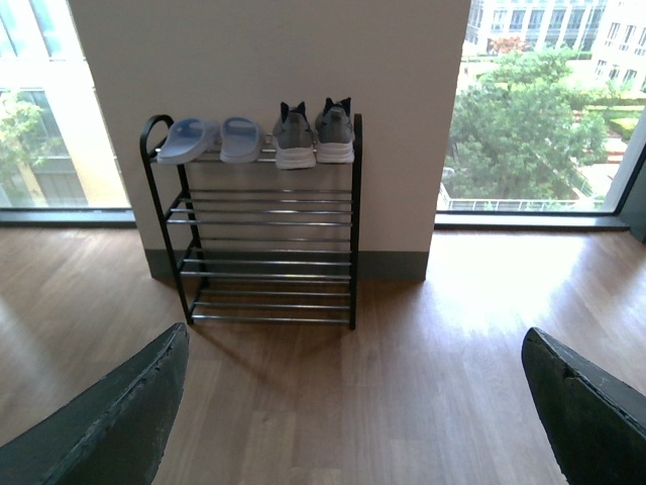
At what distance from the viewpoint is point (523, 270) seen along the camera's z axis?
1.383m

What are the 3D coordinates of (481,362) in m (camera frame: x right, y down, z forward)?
(0.409, 0.296, 1.033)

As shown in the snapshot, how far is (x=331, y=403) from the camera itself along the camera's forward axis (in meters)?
0.931

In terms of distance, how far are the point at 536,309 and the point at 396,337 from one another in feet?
1.501

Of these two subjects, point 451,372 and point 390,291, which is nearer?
point 451,372

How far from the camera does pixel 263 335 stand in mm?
1111

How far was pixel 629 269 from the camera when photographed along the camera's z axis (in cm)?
138.6

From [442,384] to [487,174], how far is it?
3.023 feet

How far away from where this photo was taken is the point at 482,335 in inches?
43.81

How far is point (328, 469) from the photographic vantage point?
2.660 feet

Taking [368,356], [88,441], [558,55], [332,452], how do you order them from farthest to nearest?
[558,55] > [368,356] > [332,452] > [88,441]

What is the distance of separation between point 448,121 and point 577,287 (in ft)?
2.364

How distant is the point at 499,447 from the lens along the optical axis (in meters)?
0.843

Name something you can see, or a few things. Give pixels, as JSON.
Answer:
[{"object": "rack", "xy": [266, 231]}]

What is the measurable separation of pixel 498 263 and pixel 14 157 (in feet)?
6.333

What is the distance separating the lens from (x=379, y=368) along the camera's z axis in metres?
1.020

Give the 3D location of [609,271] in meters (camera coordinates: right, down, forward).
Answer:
(0.987, 0.083, 1.375)

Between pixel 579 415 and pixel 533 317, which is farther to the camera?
pixel 533 317
